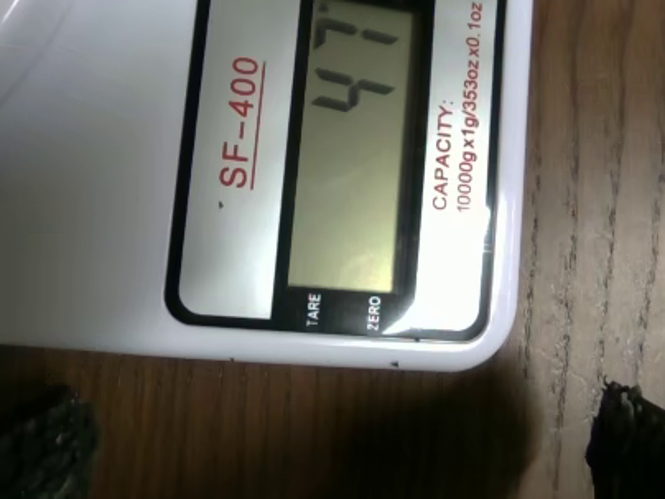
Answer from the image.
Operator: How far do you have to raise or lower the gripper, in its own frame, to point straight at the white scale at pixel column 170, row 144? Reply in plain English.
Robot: The gripper's vertical error to the white scale at pixel column 170, row 144, expressed in its own frame, is 5 centimetres up.
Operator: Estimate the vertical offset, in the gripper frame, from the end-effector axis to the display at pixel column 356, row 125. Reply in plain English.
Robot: In the gripper's frame, the vertical correction needed to align with the display at pixel column 356, row 125 is 5 centimetres up.
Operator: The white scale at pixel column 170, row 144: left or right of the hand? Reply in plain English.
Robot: Relative to my fingers, the white scale at pixel column 170, row 144 is on my left.
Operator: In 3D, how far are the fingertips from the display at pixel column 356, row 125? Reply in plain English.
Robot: The separation between the fingertips and the display at pixel column 356, row 125 measures 5 centimetres.
